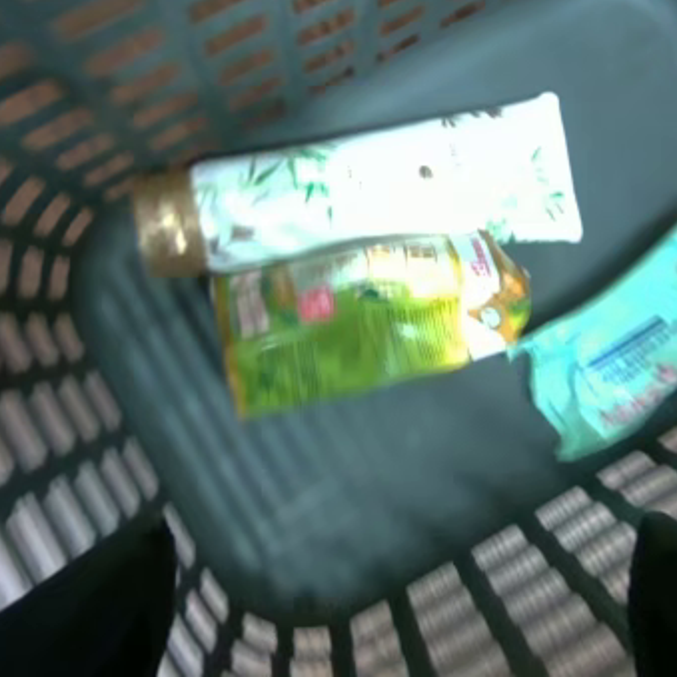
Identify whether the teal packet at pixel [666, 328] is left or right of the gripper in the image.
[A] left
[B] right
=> B
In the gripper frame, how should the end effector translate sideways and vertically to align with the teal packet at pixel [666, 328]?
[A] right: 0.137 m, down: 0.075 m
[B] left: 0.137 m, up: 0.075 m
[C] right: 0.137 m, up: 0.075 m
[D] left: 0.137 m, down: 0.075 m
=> A
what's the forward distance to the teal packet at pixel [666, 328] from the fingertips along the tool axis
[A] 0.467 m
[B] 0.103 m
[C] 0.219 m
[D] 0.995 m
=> C
